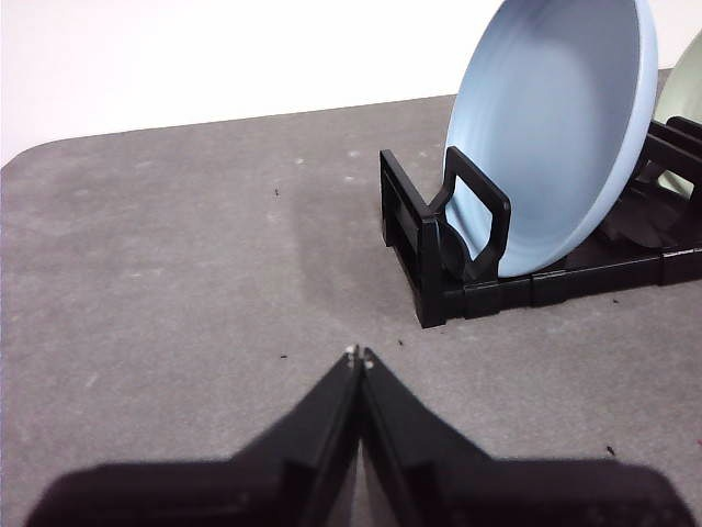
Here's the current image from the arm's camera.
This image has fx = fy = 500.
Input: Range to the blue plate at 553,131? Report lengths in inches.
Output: 12.8in.
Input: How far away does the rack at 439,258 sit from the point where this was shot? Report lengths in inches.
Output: 11.7in.
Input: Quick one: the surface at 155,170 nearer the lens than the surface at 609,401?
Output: No.
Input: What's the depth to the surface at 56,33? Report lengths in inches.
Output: 25.2in.
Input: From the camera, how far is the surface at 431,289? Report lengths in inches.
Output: 12.1in.
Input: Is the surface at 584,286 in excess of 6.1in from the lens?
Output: Yes.
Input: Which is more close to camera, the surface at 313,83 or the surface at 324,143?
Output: The surface at 324,143.
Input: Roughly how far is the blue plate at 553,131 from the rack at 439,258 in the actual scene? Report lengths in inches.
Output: 4.7in.
